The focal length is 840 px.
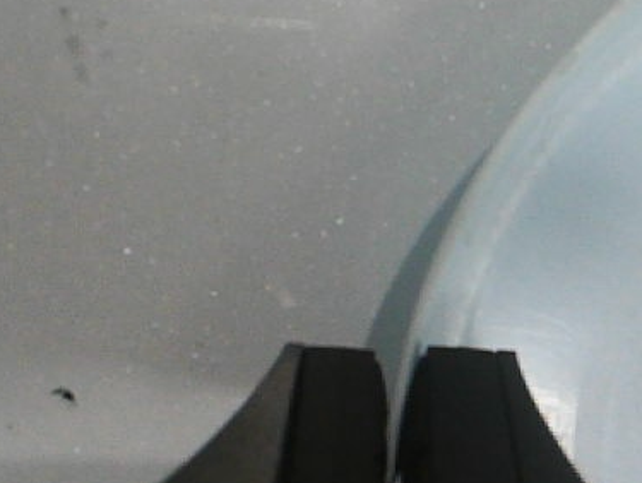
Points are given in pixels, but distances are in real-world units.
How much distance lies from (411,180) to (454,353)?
30 millimetres

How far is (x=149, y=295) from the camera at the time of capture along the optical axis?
0.128m

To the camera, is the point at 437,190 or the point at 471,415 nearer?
the point at 471,415

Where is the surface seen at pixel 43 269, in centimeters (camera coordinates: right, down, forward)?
(-4.0, 0.4, 12.7)

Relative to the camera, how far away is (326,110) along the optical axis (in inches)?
4.92

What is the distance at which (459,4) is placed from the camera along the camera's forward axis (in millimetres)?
124

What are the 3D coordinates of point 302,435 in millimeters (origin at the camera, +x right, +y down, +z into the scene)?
(-2, 21, 94)

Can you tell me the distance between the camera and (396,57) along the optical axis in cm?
12.4

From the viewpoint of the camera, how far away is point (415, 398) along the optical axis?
0.106 m

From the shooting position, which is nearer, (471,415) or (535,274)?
(471,415)

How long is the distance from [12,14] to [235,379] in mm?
61

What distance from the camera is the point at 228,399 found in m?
0.131

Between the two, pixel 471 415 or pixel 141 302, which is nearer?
pixel 471 415

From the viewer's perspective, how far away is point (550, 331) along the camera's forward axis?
13.1 cm

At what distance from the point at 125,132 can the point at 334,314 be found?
0.041 m

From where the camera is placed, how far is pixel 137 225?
4.97 inches

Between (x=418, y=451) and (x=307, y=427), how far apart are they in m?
0.013

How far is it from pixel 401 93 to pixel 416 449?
5.4cm

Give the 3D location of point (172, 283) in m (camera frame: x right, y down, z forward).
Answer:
(-0.022, 0.006, 0.128)

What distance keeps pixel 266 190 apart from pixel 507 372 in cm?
4.5

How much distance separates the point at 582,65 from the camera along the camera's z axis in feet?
0.411
